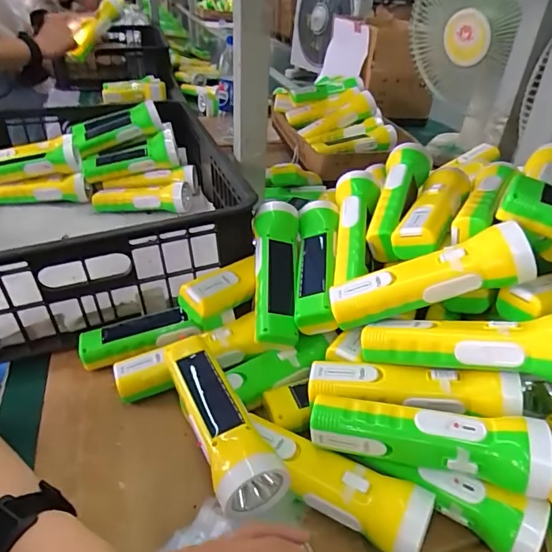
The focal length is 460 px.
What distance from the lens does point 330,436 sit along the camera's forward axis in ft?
1.171

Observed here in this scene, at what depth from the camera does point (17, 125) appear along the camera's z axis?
0.916 meters

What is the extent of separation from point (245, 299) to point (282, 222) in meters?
0.099

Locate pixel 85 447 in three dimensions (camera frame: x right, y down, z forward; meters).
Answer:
(-0.175, 0.157, 0.421)

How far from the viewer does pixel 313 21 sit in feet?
5.715

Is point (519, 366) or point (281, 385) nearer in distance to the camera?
point (519, 366)

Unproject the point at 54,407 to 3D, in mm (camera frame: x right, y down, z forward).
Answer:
(-220, 131, 458)

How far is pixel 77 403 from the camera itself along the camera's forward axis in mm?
458

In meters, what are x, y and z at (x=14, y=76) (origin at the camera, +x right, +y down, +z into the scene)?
(-0.571, -0.436, 1.005)

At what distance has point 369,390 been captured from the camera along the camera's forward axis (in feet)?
1.255

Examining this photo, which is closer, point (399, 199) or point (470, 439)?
point (470, 439)

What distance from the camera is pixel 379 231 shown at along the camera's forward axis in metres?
0.464

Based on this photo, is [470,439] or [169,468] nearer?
[470,439]

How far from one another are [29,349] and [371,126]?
746 mm

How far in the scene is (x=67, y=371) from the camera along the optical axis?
49.8 centimetres

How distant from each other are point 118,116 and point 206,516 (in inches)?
31.69

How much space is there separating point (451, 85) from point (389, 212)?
0.862 metres

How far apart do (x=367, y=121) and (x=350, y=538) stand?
79.4 centimetres

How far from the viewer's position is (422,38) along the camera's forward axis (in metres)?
1.083

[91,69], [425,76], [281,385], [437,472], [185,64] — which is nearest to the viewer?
[437,472]

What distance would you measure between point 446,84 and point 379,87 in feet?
0.694

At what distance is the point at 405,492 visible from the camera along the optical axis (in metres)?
0.336

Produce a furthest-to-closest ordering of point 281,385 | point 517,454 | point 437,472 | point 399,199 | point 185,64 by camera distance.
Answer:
point 185,64 > point 399,199 > point 281,385 > point 437,472 > point 517,454
